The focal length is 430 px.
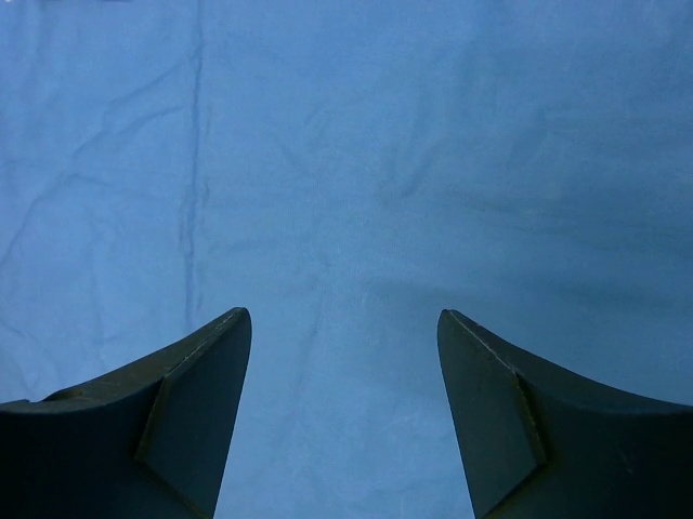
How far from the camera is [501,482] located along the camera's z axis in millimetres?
87

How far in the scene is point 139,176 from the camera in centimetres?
30.3

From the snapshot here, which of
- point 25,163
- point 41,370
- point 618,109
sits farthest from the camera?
point 41,370

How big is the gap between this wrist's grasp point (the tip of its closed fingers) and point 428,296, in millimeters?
107

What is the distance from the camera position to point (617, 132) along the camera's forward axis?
0.655ft

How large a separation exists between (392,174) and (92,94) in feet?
0.763

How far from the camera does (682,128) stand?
0.191 m

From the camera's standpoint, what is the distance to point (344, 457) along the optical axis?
279mm

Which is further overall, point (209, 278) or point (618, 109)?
point (209, 278)

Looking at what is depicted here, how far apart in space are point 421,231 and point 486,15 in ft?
0.374

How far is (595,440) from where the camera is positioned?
54mm

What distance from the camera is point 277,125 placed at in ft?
0.852

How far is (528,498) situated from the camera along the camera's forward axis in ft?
0.246

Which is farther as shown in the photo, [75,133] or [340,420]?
[75,133]

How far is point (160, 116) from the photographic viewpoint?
28.9cm

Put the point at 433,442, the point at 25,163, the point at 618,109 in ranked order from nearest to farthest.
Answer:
1. the point at 618,109
2. the point at 433,442
3. the point at 25,163

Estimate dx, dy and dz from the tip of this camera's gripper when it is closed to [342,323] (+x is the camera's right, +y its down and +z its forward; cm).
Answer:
(0.2, 2.2, 11.6)

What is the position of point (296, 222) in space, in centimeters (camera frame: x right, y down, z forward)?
(-3.0, -2.2, 26.5)

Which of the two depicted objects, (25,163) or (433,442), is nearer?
(433,442)

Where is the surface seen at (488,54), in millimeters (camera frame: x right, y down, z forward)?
(73, -103, 214)

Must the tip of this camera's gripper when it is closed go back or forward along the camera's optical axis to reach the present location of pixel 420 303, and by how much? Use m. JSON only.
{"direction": "forward", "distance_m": 0.096}

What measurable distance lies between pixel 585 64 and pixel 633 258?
9.6cm

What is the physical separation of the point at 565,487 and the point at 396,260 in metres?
0.186

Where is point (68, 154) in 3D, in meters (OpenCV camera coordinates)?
(-0.212, -0.080, 0.324)

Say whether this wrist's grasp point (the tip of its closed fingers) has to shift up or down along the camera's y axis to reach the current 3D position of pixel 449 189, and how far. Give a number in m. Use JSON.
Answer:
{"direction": "up", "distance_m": 0.056}

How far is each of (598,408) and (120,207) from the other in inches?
12.94

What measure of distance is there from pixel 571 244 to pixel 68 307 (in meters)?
0.372
